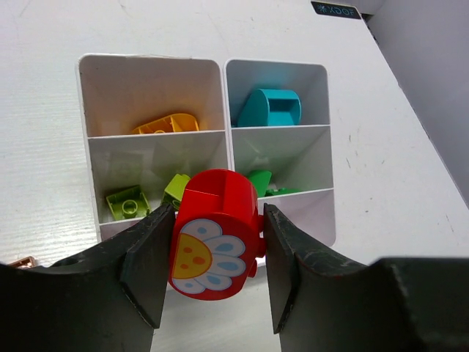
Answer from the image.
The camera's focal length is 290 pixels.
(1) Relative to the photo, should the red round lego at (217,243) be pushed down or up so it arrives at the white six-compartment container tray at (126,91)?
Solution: up
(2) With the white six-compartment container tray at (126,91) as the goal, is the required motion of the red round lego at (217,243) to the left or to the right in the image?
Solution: left
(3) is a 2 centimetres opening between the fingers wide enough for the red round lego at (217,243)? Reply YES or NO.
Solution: NO
